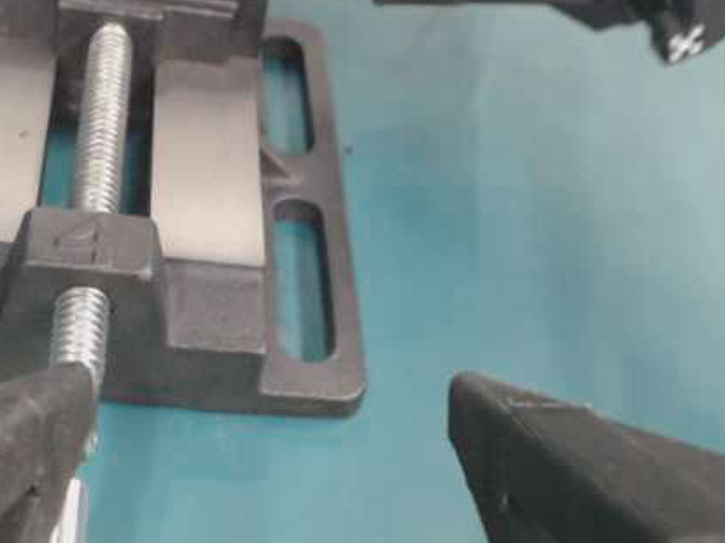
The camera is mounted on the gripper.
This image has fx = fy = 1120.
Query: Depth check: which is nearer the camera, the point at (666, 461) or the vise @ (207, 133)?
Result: Between the point at (666, 461) and the vise @ (207, 133), the lens is nearest to the point at (666, 461).
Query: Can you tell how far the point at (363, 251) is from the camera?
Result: Measured from the camera, the point at (363, 251) is 37.5 cm away.
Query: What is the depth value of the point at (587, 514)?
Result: The point at (587, 514) sits 11.8 cm from the camera.
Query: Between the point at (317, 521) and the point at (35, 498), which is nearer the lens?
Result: Measured from the camera, the closer of the point at (35, 498) and the point at (317, 521) is the point at (35, 498).
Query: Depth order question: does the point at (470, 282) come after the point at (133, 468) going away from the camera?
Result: yes
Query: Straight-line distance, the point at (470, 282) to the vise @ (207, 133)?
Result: The actual distance between the point at (470, 282) and the vise @ (207, 133) is close to 10.1 cm.
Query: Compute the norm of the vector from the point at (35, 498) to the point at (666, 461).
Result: The actual distance between the point at (35, 498) and the point at (666, 461) is close to 7.6 cm.
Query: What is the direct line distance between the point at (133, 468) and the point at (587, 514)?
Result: The straight-line distance between the point at (133, 468) and the point at (587, 514) is 19.9 cm.
